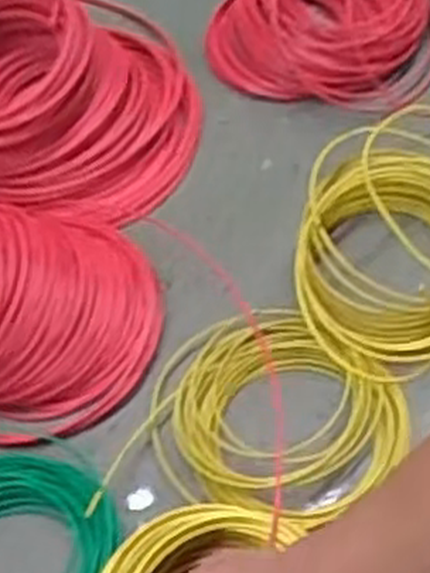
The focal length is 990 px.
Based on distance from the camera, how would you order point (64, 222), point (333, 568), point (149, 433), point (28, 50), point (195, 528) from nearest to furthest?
point (333, 568), point (195, 528), point (149, 433), point (64, 222), point (28, 50)

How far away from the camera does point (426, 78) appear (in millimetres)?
1019

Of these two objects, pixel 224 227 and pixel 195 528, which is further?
pixel 224 227

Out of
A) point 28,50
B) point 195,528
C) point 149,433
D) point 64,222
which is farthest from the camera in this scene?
point 28,50

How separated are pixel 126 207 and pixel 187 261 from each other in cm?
9.0

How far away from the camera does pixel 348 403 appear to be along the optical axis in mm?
810

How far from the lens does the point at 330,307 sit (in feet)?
2.797

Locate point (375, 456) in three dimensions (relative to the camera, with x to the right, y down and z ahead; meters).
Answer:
(0.136, 0.144, 0.827)

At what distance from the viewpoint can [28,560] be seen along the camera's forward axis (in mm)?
810

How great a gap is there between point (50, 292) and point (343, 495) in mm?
309

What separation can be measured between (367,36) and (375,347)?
0.327 m

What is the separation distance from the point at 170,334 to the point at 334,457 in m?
0.236

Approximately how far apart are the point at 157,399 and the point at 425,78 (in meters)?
0.439

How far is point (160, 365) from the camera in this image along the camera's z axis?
868mm

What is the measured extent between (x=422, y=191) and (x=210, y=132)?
238mm

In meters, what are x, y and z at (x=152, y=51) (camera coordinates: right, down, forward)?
(-0.063, -0.240, 1.050)

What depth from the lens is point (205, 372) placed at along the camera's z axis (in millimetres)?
860

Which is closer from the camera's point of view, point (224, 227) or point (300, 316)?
point (300, 316)

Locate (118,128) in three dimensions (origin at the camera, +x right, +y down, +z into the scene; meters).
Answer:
(-0.093, -0.153, 0.993)

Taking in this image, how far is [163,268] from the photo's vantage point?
3.051 ft

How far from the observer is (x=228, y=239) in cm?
100.5

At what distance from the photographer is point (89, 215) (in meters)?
0.952
